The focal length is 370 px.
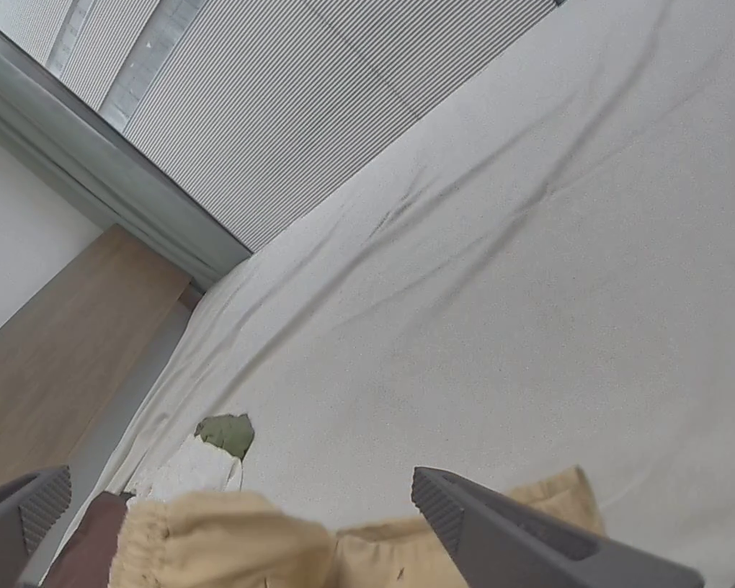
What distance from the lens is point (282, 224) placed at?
52.49 inches

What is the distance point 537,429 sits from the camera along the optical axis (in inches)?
10.41

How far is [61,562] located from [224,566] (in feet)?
1.995

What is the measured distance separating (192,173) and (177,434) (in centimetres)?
97.8

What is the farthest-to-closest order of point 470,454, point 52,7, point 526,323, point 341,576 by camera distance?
point 52,7
point 526,323
point 470,454
point 341,576

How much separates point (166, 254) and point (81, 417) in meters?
0.694

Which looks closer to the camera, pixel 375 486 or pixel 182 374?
pixel 375 486

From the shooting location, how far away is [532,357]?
309 mm

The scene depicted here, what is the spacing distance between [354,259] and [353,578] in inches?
19.29

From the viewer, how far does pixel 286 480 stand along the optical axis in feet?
1.275

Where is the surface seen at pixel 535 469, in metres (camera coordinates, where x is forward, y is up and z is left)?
(0.244, -0.114, -0.119)

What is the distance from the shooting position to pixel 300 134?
1150 mm

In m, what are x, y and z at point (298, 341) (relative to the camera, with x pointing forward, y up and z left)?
(0.590, -0.077, 0.107)

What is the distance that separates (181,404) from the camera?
72.9cm

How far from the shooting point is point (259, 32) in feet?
3.154

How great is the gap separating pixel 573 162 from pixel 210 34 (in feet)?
3.602

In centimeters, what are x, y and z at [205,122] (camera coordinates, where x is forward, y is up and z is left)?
(112.4, 59.5, 52.4)

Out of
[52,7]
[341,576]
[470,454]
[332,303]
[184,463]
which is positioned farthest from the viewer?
[52,7]

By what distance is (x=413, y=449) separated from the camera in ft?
1.056

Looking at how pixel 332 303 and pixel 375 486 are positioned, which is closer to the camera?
pixel 375 486

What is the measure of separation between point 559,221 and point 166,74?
4.082 feet

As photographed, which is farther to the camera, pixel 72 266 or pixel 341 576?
pixel 72 266

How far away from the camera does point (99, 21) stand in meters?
0.872
